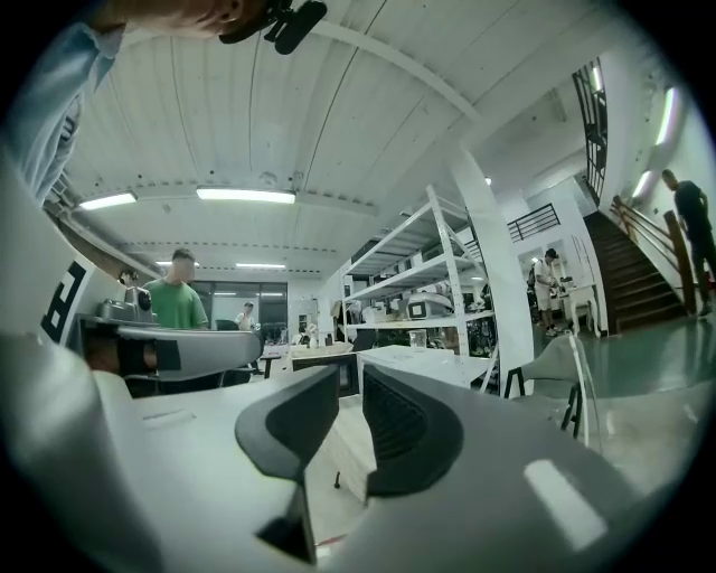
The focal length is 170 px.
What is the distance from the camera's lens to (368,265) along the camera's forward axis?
2.418 meters

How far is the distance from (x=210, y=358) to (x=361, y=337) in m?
1.720

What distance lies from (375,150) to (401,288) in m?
1.674

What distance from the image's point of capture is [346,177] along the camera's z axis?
2.011m

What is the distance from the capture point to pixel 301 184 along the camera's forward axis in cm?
201.2

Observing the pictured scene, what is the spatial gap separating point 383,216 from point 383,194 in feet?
1.161

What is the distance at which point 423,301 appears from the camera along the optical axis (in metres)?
1.397

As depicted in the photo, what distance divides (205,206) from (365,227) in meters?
2.808

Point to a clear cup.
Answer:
(414, 339)

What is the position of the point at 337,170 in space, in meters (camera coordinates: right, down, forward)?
(-0.231, -1.410, 1.885)

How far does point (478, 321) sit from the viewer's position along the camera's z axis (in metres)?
2.684

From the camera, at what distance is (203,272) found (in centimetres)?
435.0

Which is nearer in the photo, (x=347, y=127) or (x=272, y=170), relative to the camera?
(x=347, y=127)

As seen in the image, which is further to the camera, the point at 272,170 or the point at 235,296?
the point at 235,296

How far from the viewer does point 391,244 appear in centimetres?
178.3

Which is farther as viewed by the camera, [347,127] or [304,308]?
[304,308]

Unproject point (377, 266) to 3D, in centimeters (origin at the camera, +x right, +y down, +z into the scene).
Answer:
(33.0, -24.6, 253.3)

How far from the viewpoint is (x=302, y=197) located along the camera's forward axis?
215.9 centimetres
